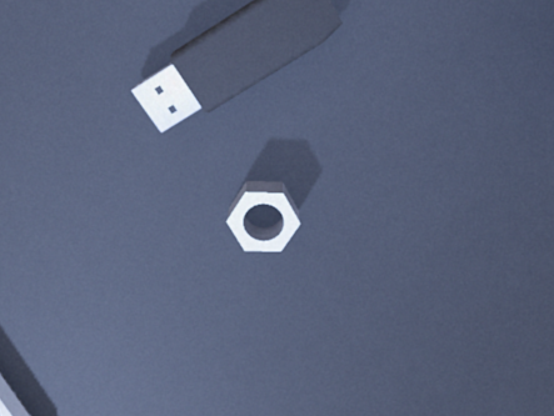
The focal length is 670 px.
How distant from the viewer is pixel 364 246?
0.183 metres

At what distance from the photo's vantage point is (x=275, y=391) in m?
0.202

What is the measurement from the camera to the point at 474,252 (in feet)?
0.603

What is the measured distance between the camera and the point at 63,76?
0.164 meters

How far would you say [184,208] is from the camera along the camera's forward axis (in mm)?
178

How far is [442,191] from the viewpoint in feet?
0.579

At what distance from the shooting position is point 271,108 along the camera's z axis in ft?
0.550

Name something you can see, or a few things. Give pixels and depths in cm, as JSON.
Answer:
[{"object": "nut", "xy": [254, 232], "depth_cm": 17.6}, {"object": "plug", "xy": [240, 50], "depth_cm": 15.4}]
